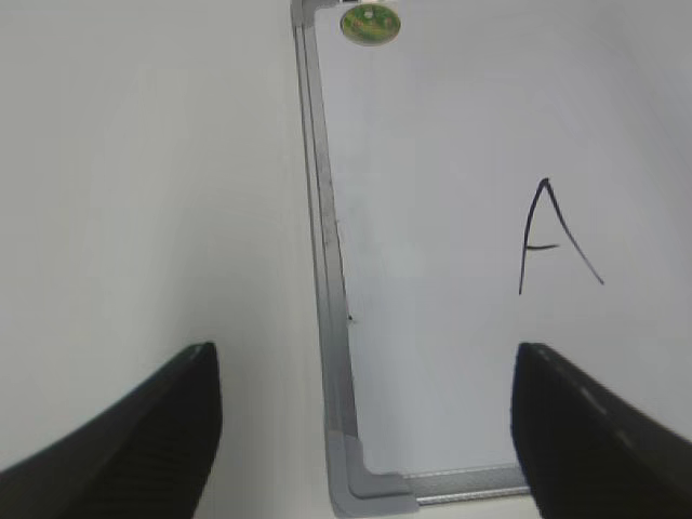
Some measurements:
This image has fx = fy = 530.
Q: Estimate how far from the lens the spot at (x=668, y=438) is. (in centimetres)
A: ~8.2 centimetres
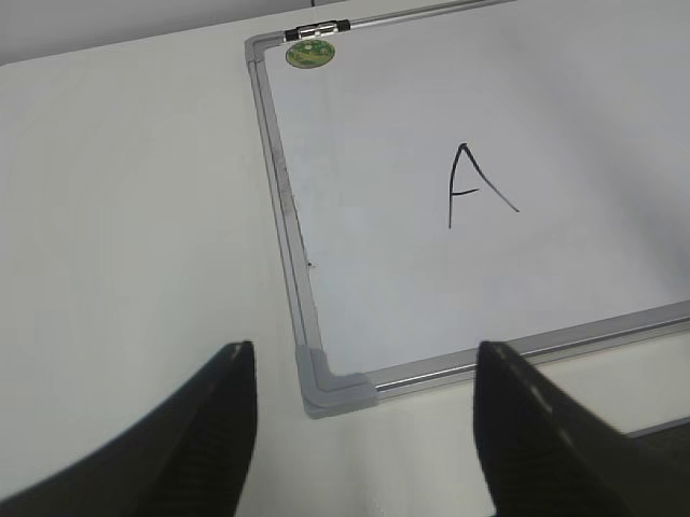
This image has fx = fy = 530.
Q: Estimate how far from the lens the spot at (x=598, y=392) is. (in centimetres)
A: ~34.0 centimetres
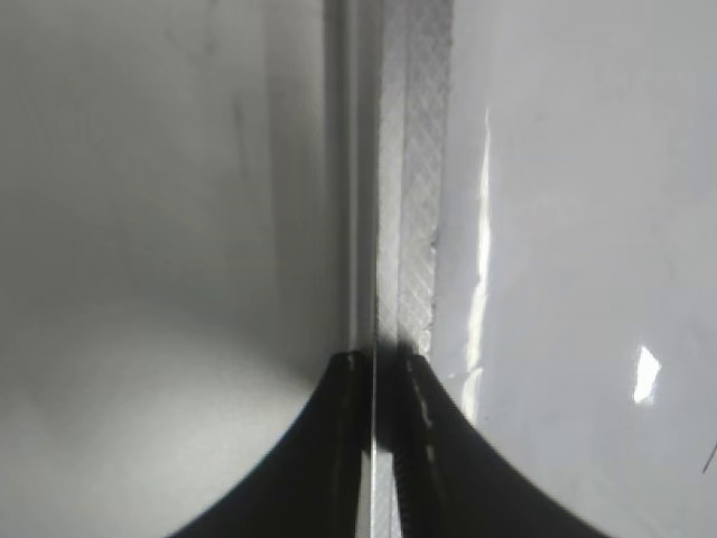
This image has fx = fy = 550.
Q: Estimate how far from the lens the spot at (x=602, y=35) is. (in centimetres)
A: ~12.1 centimetres
